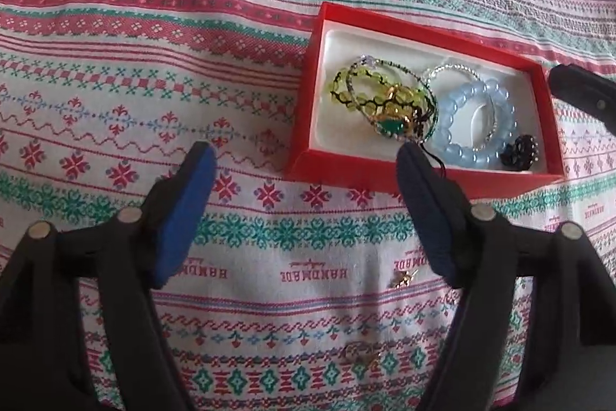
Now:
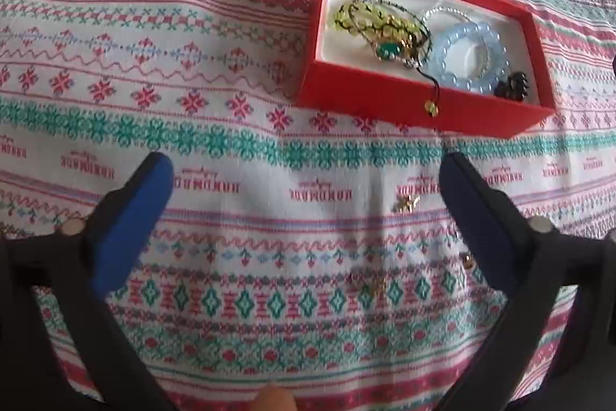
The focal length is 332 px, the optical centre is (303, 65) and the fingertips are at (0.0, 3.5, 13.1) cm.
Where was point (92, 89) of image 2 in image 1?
[64, 163]
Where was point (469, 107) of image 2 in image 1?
[476, 182]
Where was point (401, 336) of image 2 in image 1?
[395, 402]
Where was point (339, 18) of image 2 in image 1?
[336, 88]
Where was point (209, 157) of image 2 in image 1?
[194, 243]
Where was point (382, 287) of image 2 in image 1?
[376, 360]
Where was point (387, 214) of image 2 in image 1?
[384, 290]
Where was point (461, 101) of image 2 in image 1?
[468, 178]
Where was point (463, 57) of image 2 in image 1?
[469, 122]
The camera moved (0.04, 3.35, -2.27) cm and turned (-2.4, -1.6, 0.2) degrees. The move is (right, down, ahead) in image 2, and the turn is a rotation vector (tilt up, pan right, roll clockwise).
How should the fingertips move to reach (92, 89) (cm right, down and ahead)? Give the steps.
Match in image 1: (64, 163)
Lens distortion: too large to triangulate
Depth ≈ 16.7 cm
Right of the camera ≈ -12.5 cm
Down from the camera ≈ 1.4 cm
Offset = (right, down, depth) - fingertips = (-12.5, 1.4, 16.7) - (0.0, 3.5, 13.1) = (-12.5, -2.1, 3.6) cm
Would closing now pinch that exact spot? no
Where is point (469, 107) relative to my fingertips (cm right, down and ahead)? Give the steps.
Match in image 1: (476, 182)
Lens distortion: too large to triangulate
Depth ≈ 18.5 cm
Right of the camera ≈ 10.2 cm
Down from the camera ≈ 2.6 cm
Offset = (right, down, depth) - fingertips = (10.2, 2.6, 18.5) - (0.0, 3.5, 13.1) = (10.2, -0.9, 5.4) cm
Would closing now pinch that exact spot? no
